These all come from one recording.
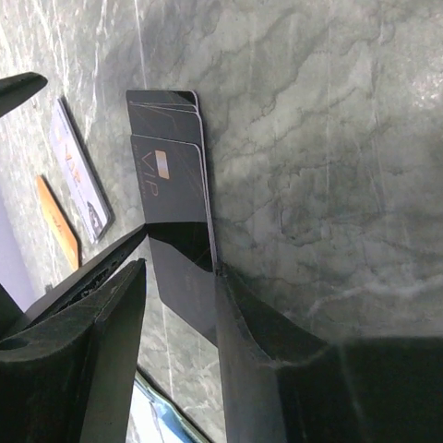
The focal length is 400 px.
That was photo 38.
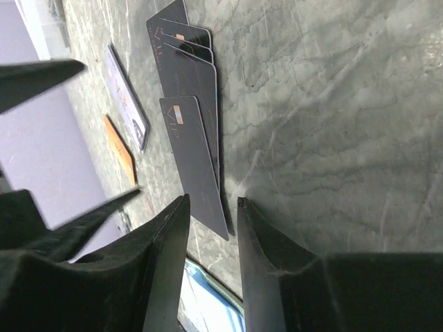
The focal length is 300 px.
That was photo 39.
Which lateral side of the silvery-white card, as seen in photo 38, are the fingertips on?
right
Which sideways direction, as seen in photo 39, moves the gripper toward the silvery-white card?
left
